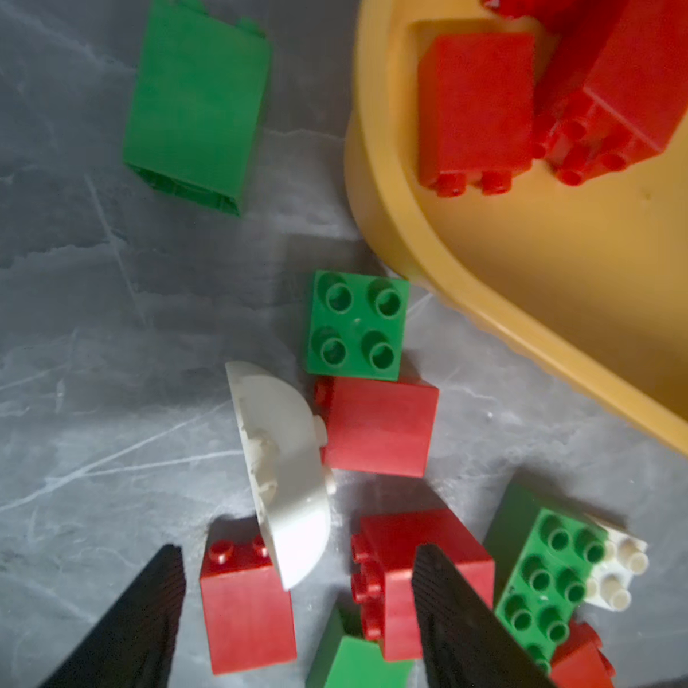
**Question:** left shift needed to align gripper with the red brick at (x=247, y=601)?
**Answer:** yep

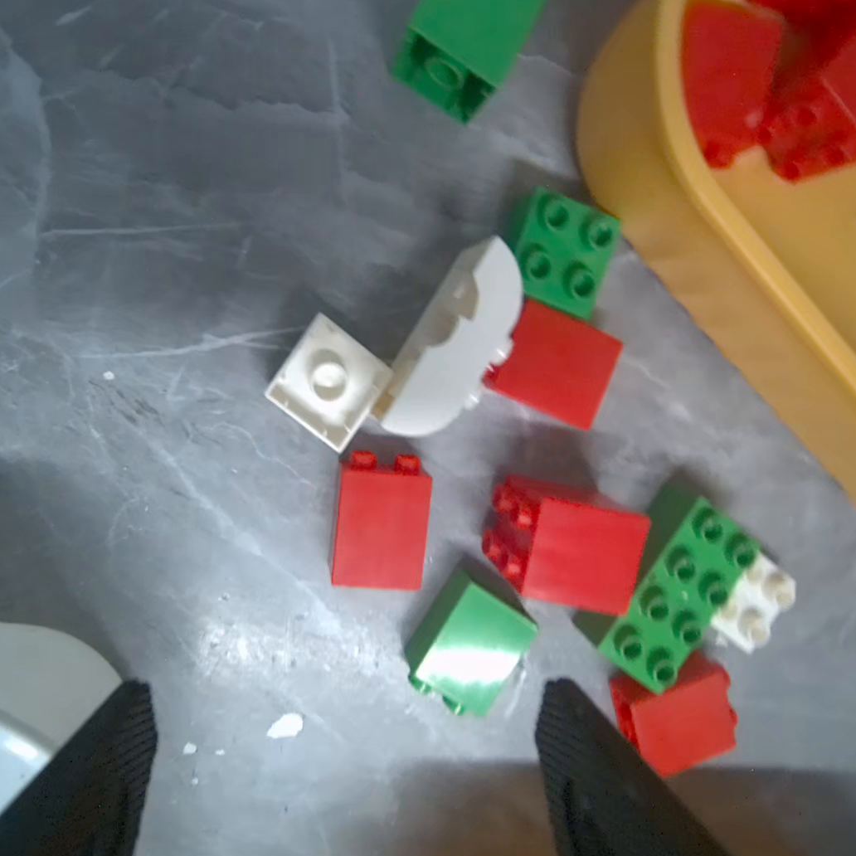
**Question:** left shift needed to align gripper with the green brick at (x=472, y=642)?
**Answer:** nope

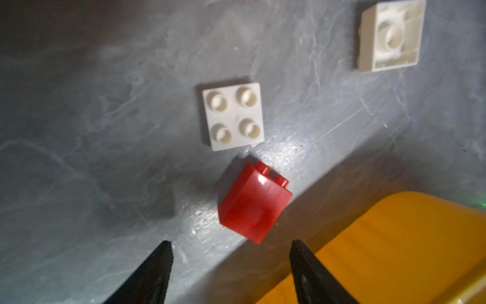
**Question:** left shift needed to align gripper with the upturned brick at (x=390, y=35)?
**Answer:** nope

